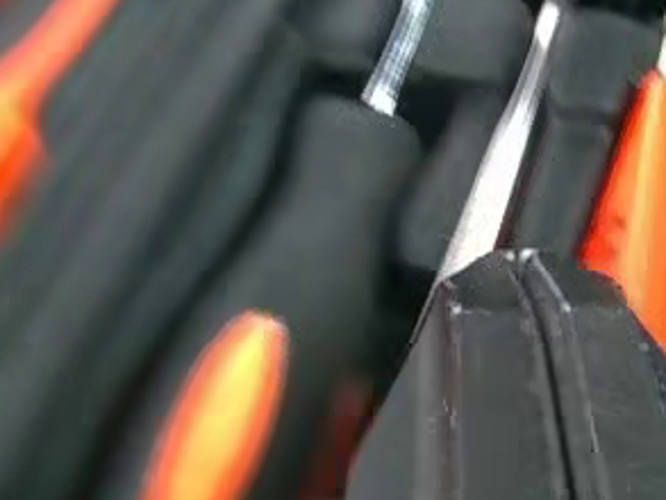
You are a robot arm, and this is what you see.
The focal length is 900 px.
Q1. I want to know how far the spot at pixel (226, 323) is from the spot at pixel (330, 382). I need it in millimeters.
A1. approx. 15 mm

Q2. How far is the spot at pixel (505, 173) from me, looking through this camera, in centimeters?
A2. approx. 13 cm

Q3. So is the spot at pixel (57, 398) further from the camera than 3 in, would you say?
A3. yes

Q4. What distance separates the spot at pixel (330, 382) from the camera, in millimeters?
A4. approx. 113 mm

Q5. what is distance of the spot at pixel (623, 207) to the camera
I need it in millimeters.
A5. approx. 118 mm

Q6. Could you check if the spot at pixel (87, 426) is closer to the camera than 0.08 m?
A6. no

